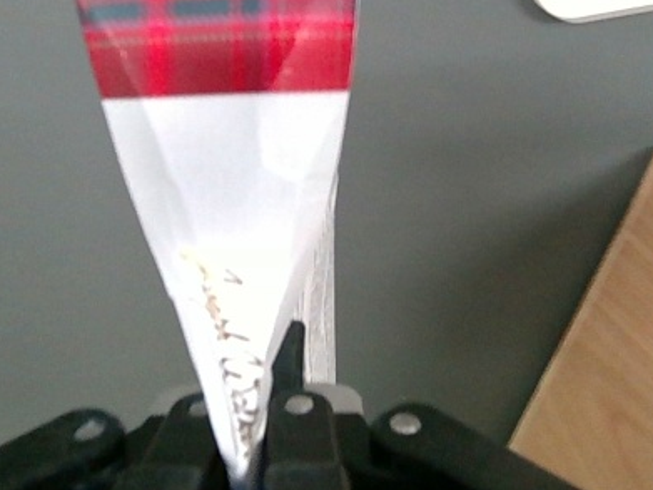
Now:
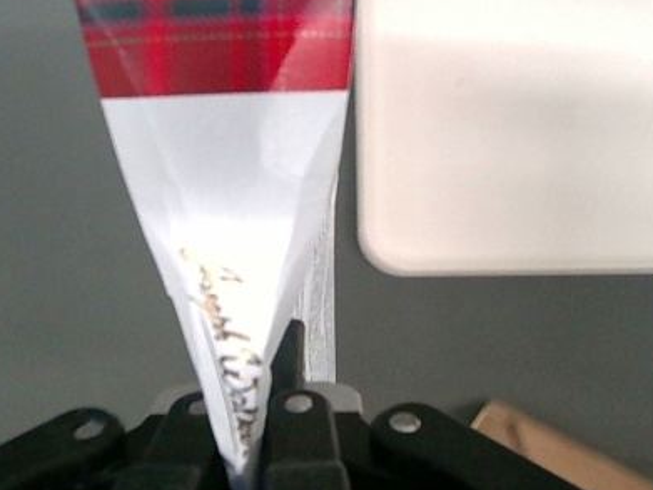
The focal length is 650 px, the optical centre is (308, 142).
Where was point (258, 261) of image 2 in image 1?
moved
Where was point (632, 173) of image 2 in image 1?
out of view
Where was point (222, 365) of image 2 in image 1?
moved
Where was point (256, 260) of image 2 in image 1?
moved
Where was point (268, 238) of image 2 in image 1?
moved
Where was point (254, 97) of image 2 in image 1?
moved
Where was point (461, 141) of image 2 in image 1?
out of view
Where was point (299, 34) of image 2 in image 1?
moved
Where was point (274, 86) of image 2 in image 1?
moved
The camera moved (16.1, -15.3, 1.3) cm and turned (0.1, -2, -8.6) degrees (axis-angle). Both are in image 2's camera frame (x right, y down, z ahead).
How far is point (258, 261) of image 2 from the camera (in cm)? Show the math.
Match in image 1: it moved, so can't triangulate
Estimated depth ≈ 11.2 cm
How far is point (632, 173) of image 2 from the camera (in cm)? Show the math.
Match in image 1: out of view, so can't triangulate
Estimated depth ≈ 45.2 cm
